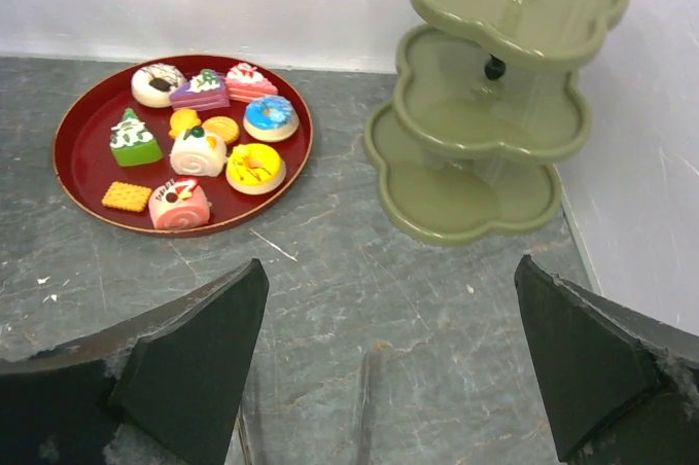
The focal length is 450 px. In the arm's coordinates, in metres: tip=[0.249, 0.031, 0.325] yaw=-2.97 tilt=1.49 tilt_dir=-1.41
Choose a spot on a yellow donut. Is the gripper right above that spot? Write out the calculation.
Yellow donut: pixel (256, 166)
Spot straight below the gripper: (351, 430)
Offset right in the picture ≈ -0.129 m
Offset up in the picture ≈ 0.279 m
Picture right, in the arm's axes = (cos(yaw), sin(yaw)) = (cos(-2.97), sin(-2.97)) = (-0.985, -0.171)
Picture up, in the arm's axes = (-sin(yaw), cos(yaw)) = (0.171, -0.985)
Move = offset right × picture right + offset up × picture up = -0.129 × (-0.985, -0.171) + 0.279 × (0.171, -0.985) = (0.175, -0.253) m
Target = tip + move = (0.249, 0.031) + (0.175, -0.253) = (0.424, -0.222) m
Distance to move = √(0.175² + (-0.253)²) = 0.308 m
Lined up (within 0.02 m)? 0.308 ≥ 0.02, so no
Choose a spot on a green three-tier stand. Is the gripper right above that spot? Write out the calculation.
Green three-tier stand: pixel (483, 119)
Spot straight below the gripper: (351, 430)
Offset right in the picture ≈ 0.117 m
Offset up in the picture ≈ 0.280 m
Picture right, in the arm's axes = (cos(yaw), sin(yaw)) = (cos(-2.97), sin(-2.97)) = (-0.985, -0.171)
Picture up, in the arm's axes = (-sin(yaw), cos(yaw)) = (0.171, -0.985)
Move = offset right × picture right + offset up × picture up = 0.117 × (-0.985, -0.171) + 0.280 × (0.171, -0.985) = (-0.067, -0.296) m
Target = tip + move = (0.249, 0.031) + (-0.067, -0.296) = (0.182, -0.265) m
Distance to move = √((-0.067)² + (-0.296)²) = 0.303 m
Lined up (within 0.02 m)? 0.303 ≥ 0.02, so no
